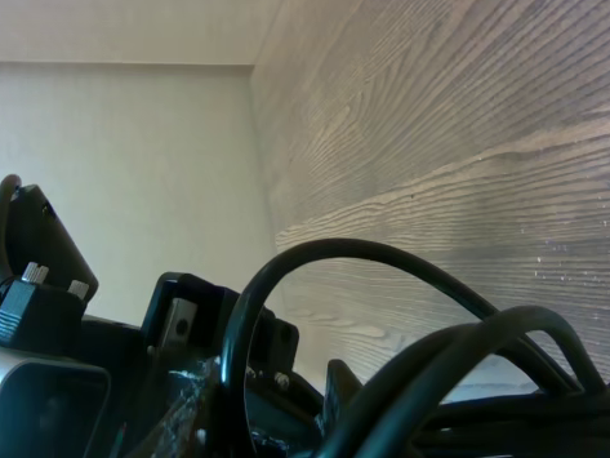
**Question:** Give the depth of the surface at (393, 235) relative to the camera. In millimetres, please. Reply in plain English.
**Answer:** From where the picture was taken, the surface at (393, 235) is about 470 mm away.

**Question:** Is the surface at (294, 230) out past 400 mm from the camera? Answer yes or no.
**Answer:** Yes

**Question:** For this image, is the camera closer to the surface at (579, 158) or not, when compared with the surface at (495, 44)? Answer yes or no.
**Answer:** Yes

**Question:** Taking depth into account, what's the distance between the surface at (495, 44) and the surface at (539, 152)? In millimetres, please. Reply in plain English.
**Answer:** Between the surface at (495, 44) and the surface at (539, 152), the distance is 86 mm.

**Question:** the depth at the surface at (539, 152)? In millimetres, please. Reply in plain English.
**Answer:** The depth of the surface at (539, 152) is 283 mm.

